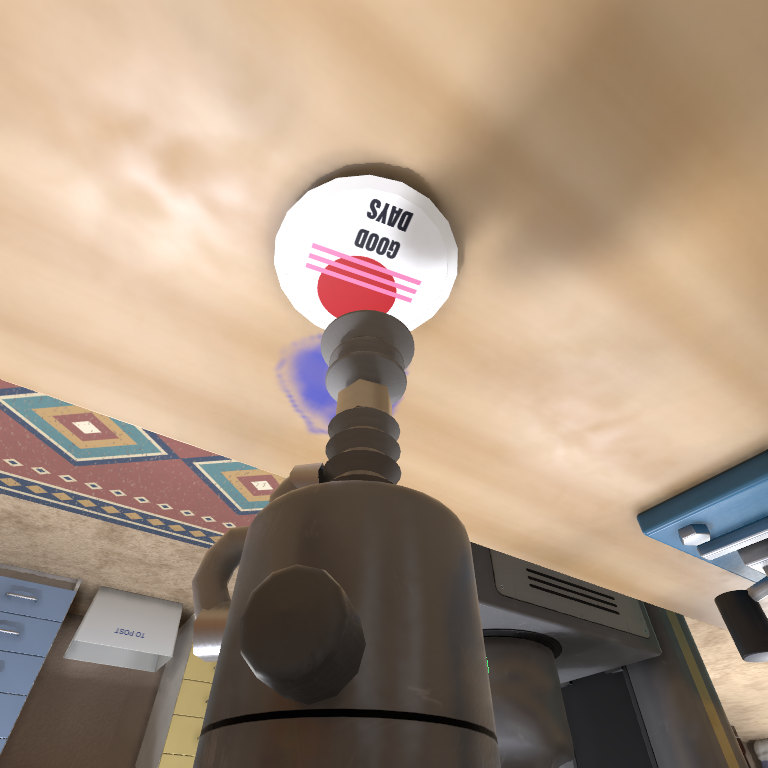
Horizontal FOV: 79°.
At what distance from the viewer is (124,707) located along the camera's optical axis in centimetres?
252.1

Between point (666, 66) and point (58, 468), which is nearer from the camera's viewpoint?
point (666, 66)

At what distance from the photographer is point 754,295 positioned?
16.8cm

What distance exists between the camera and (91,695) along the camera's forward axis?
2477 mm

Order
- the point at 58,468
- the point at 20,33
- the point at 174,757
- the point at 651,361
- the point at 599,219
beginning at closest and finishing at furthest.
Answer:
the point at 20,33
the point at 599,219
the point at 651,361
the point at 58,468
the point at 174,757

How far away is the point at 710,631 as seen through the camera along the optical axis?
9.068 feet

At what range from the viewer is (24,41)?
117mm

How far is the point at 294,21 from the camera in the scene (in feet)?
0.374

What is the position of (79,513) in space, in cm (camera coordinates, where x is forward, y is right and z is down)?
(186.4, -121.6, 51.7)

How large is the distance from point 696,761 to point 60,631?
3.117 m

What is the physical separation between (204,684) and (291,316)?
9.026ft

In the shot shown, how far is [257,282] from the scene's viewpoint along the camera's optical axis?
0.166 metres

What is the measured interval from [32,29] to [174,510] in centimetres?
196.8

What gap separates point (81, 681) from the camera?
2489 mm

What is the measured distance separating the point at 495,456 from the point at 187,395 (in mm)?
150

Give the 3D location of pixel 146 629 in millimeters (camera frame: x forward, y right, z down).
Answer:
(2346, -1193, 1233)

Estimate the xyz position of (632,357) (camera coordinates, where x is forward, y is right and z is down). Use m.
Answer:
(0.189, 0.101, -0.011)

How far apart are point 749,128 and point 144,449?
5.660 feet

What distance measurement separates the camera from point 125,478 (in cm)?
168.9

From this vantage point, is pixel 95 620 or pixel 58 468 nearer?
pixel 58 468

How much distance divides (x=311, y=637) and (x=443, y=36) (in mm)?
133

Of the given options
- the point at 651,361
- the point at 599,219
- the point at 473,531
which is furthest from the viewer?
the point at 473,531

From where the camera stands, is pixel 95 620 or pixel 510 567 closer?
pixel 510 567
